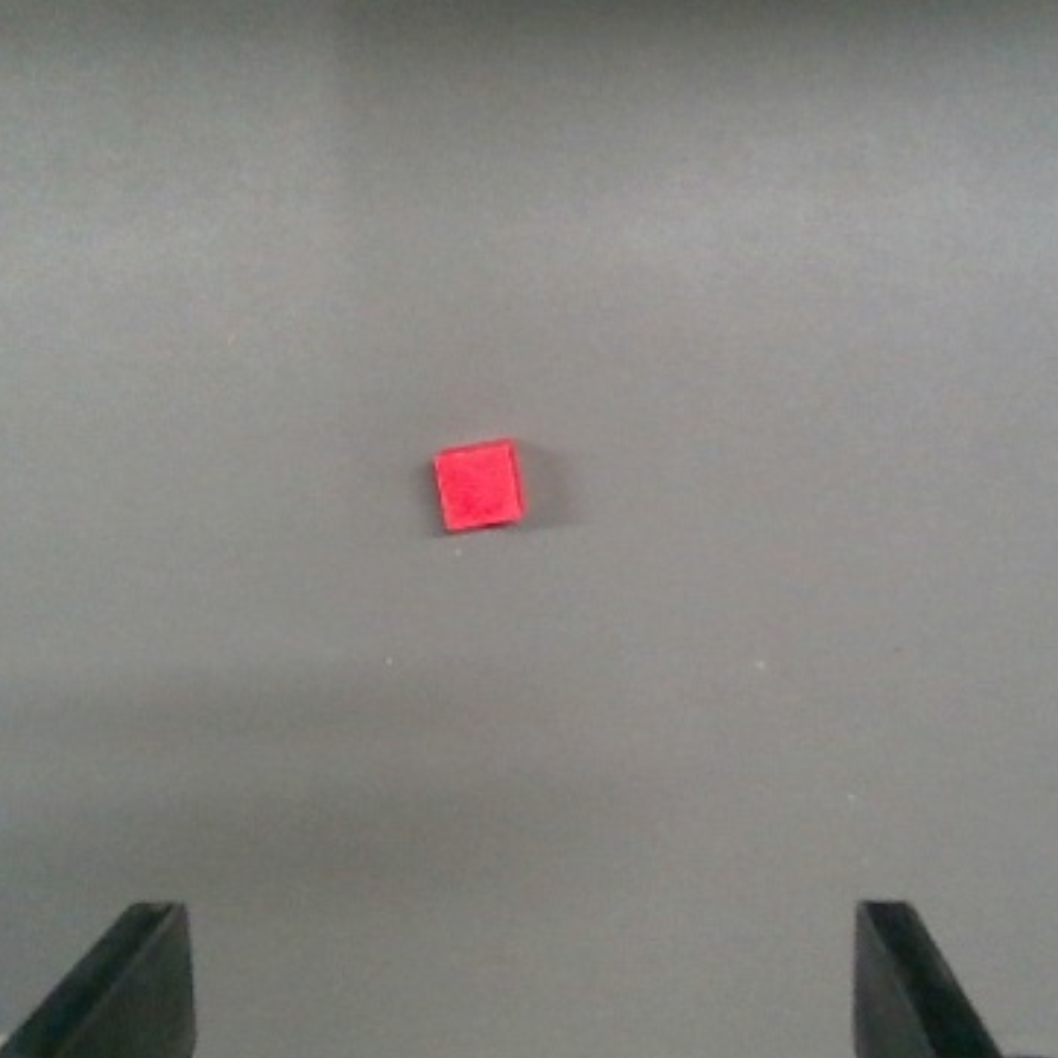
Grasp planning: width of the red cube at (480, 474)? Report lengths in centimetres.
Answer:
About 3.9 centimetres.
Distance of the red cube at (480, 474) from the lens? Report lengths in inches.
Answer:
It's about 22.2 inches away.
